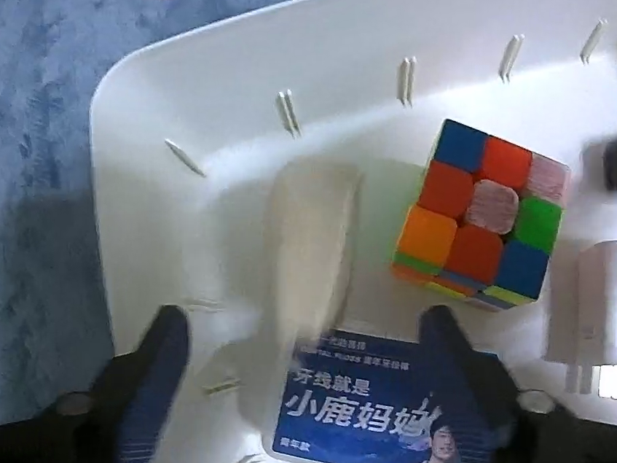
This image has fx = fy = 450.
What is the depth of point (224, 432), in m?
0.162
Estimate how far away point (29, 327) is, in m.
0.206
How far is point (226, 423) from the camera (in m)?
0.167
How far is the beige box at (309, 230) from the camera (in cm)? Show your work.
Physical size ≈ 7.1 cm
Endpoints: (296, 348), (318, 160)
Size in pixels = √((318 - 296)² + (348 - 160)²) = 189 px
Distance = focal length · physical size / size in pixels = 450 · 7.1 / 189 = 16.9 cm
